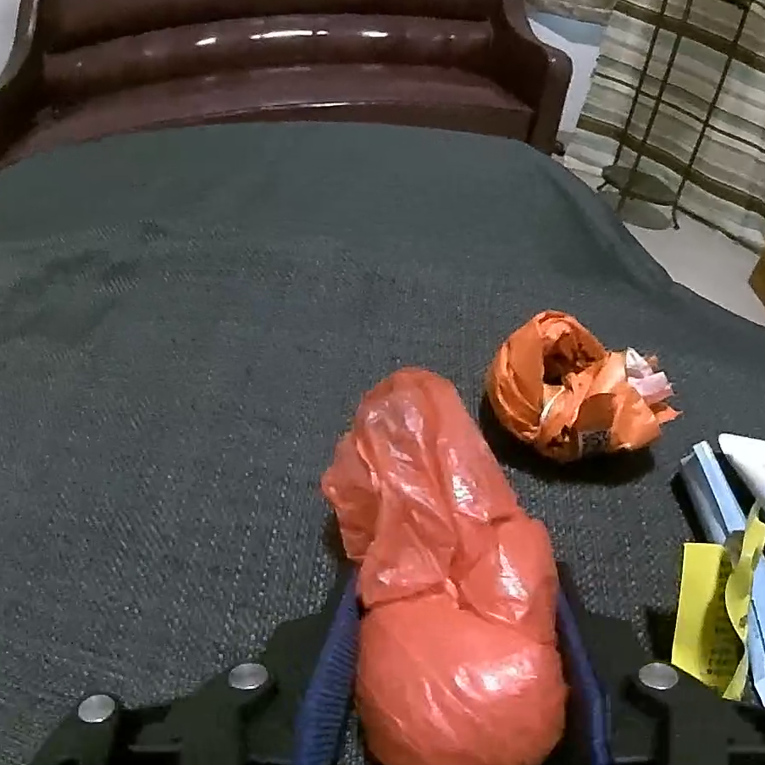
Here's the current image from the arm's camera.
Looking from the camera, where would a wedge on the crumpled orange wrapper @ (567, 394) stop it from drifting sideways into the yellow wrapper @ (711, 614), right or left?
Right.
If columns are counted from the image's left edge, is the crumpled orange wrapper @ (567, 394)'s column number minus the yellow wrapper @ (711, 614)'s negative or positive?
Negative.
